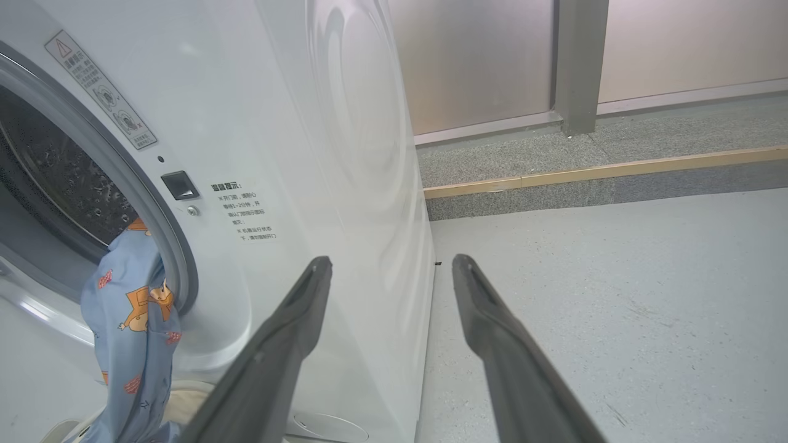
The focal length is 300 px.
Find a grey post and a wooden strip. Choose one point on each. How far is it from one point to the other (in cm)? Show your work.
Grey post: at (570, 109), depth ≈ 94.3 cm
Wooden strip: at (668, 163), depth ≈ 75.1 cm
Offset in the image plane ≈ 25.1 cm
Depth offset = 94.3 - 75.1 = 19.2 cm
Straight-line distance = √(offset in the image plane² + depth offset²) = √(25.1² + 19.2²) = 31.6 cm
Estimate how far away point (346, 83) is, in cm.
29.9
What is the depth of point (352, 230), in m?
0.291
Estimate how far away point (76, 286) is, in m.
0.388
